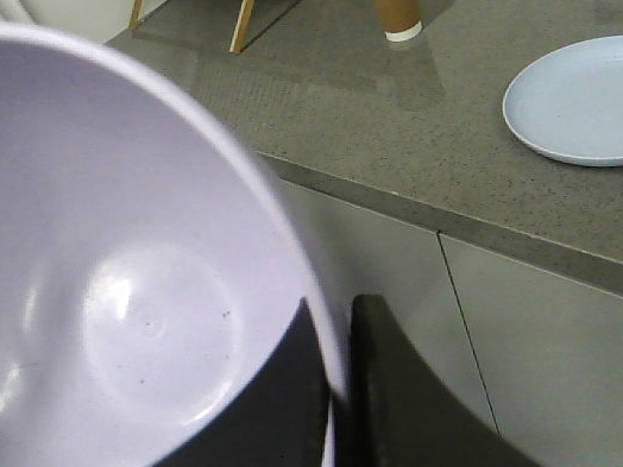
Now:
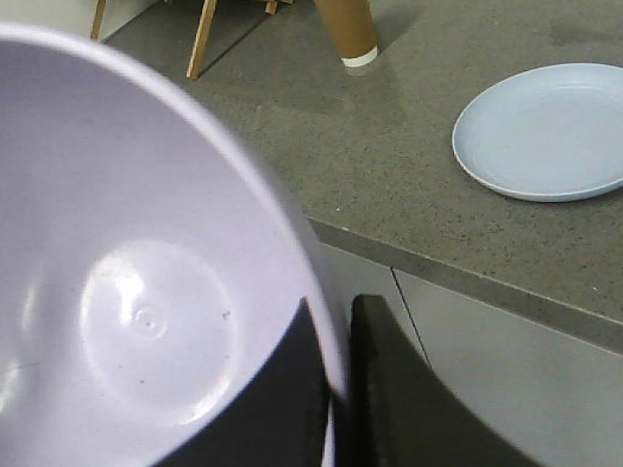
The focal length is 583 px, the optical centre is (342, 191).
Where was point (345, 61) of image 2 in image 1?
[389, 35]
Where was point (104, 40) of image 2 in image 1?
[142, 20]
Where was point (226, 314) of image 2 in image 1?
moved
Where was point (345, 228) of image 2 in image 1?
[394, 192]
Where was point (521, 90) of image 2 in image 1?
[571, 61]
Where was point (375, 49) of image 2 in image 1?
[419, 24]
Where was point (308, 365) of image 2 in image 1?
on the gripper
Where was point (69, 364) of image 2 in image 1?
moved
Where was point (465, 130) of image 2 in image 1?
[515, 99]
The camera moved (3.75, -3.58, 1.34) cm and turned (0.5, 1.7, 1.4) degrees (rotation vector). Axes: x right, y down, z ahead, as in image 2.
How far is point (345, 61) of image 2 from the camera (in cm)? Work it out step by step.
Same point in image 1: (389, 35)
Lens distortion: small
Corrected for the turn = (389, 35) rotated by (-0.5, -1.7, -1.4) degrees = (368, 40)
Shift in x = 368 − 345 = 23 px
Pixels from centre = 368 − 342 = 26 px
Depth = (focal length × move right − pixels from centre × move ahead) ÷ shift = (583 × 3.75 − 26 × 1.34) ÷ 23 = (2186.25 − 34.84) ÷ 23 = 2151.41 ÷ 23 = 93.5 cm
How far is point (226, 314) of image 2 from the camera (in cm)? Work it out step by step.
Same point in image 1: it moved, so can't triangulate
Estimated depth ≈ 15.2 cm
